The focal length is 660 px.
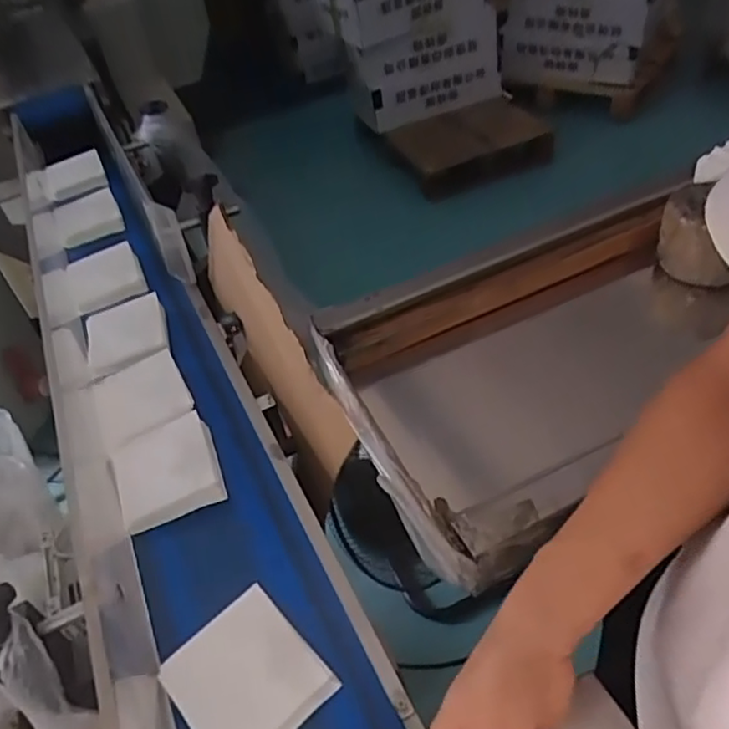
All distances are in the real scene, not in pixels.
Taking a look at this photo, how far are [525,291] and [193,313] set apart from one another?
1.343ft

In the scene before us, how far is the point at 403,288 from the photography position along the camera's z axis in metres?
0.67

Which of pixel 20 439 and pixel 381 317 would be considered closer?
pixel 381 317

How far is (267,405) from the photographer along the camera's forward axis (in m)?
0.74

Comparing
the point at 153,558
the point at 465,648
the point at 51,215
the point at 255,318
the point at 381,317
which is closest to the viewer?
the point at 153,558

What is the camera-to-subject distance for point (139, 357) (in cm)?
77.7

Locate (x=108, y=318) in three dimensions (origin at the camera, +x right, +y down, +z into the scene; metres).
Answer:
(-0.311, -0.055, 0.805)

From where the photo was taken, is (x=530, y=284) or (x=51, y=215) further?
(x=51, y=215)

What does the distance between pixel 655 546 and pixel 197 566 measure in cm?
36.8

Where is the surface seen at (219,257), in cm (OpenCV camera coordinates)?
(-17.9, -13.2, 81.8)

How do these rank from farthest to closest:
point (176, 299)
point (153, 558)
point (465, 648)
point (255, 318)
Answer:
1. point (465, 648)
2. point (176, 299)
3. point (255, 318)
4. point (153, 558)

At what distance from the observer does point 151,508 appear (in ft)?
1.97

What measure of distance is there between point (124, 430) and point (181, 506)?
13.5cm

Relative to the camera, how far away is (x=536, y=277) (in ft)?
2.31

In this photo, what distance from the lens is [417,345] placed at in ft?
2.26

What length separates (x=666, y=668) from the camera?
0.39m

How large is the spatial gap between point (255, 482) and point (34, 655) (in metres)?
0.23

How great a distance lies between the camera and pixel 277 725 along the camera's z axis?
18.02 inches

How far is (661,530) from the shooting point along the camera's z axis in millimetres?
402

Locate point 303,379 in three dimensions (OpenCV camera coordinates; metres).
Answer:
(-0.062, 0.015, 0.670)

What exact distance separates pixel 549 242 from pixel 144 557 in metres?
0.51

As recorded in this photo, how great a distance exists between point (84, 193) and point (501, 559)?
97.8cm

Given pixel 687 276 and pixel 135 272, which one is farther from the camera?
pixel 135 272
